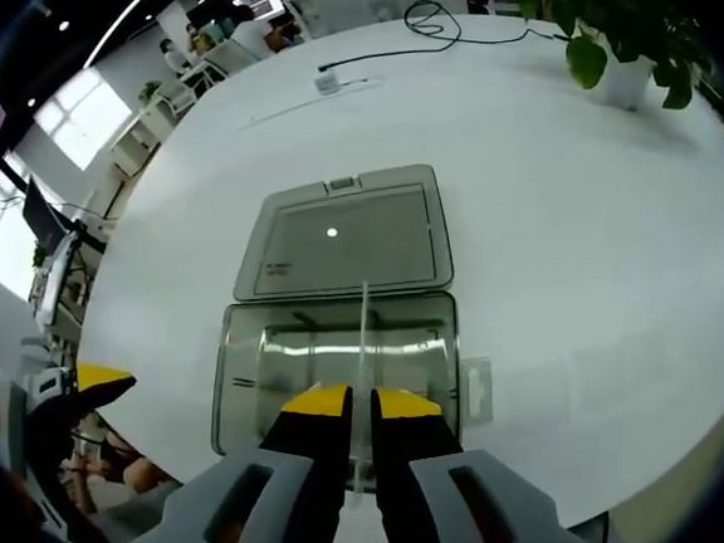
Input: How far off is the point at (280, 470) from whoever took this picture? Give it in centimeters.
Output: 5.2 cm.
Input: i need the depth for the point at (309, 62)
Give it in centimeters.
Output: 53.7 cm.
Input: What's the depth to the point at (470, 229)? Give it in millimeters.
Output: 209 mm.
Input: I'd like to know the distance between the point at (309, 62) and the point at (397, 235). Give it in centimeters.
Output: 65.3 cm.
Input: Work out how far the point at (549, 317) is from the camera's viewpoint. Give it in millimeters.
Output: 160 mm.
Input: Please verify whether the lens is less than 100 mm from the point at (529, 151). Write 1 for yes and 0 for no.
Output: 0
